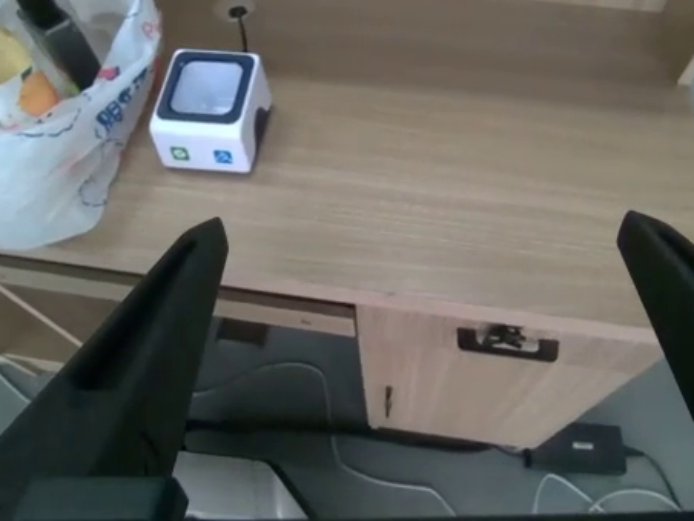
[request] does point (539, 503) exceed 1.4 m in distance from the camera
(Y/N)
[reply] N
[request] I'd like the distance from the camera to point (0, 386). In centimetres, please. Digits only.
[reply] 118.5
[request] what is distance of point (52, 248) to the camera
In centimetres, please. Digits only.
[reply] 50.1
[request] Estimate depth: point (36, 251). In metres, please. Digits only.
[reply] 0.507
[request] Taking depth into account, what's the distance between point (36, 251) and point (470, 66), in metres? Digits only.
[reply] 0.518
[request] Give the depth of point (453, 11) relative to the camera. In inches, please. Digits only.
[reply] 26.4
